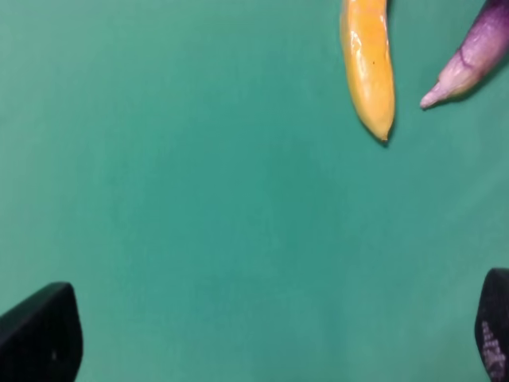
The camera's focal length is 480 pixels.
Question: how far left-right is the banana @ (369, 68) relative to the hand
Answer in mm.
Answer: 79 mm right

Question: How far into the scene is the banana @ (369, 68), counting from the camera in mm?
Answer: 354 mm

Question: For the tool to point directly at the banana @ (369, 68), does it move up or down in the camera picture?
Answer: up

